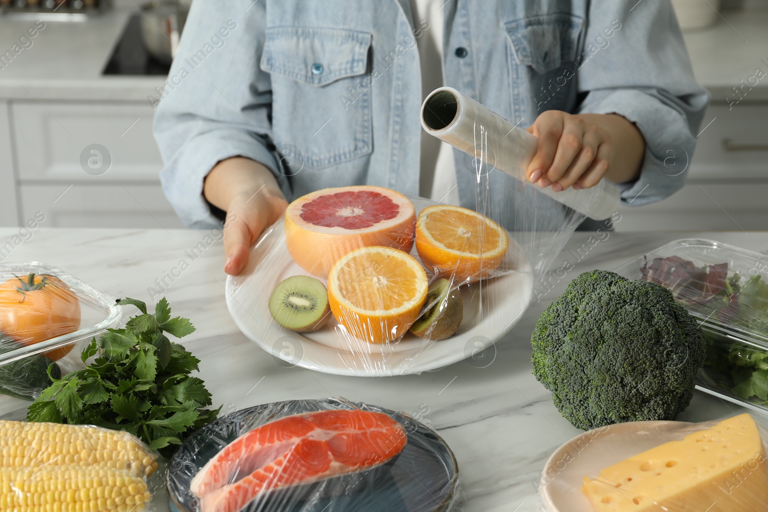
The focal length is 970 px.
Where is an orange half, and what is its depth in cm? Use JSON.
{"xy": [377, 292], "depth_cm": 79.4}
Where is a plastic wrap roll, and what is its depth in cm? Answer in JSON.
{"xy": [515, 149], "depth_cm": 82.4}
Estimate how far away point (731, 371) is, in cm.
78.8
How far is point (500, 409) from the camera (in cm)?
80.4
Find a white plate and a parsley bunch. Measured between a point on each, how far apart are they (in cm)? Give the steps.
White plate: at (364, 355), depth ≈ 80.2 cm
Parsley bunch: at (134, 383), depth ≈ 74.1 cm
Offset across the image ≈ 17.5 cm
Depth offset = 80.2 - 74.1 = 6.1 cm
Total distance = √(offset across the image² + depth offset²) = √(17.5² + 6.1²) = 18.5 cm
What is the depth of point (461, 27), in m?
1.12
